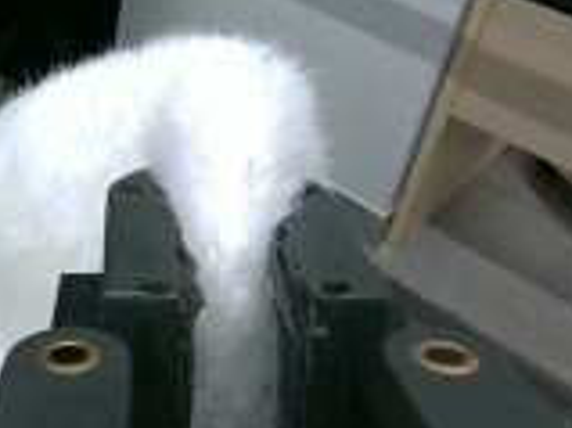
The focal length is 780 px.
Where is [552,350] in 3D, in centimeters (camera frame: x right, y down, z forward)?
(45.7, 23.9, 148.6)

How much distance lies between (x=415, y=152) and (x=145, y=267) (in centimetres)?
143.9

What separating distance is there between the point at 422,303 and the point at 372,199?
222 millimetres

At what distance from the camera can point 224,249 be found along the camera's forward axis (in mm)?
96

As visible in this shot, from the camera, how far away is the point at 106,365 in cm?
6.7

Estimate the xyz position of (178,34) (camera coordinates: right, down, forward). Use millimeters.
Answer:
(-237, -394, 1688)

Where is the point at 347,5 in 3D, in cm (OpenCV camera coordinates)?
(10.5, -37.4, 142.6)

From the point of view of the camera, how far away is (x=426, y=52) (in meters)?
1.382

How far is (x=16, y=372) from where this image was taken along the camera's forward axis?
6.4 cm

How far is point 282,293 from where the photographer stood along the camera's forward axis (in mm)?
92

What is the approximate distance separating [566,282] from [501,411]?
1667 millimetres

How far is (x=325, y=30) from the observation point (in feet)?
4.834

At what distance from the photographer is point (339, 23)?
1.450m

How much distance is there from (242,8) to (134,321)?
5.056ft

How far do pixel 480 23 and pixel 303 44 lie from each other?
0.331 m

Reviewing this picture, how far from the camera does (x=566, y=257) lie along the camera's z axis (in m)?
1.710

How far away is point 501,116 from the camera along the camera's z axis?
1389 mm
